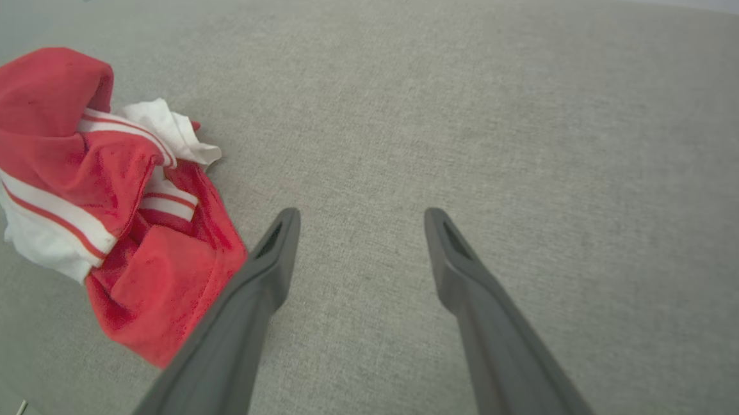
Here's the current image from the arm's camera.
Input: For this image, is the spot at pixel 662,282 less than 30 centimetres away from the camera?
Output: Yes
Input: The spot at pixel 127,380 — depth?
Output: About 17.5 centimetres
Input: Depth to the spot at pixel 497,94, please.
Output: About 22.9 centimetres
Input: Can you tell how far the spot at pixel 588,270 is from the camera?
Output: About 16.7 centimetres
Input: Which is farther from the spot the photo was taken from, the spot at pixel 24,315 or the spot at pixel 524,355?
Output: The spot at pixel 24,315
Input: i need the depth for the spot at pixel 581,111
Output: About 21.4 centimetres
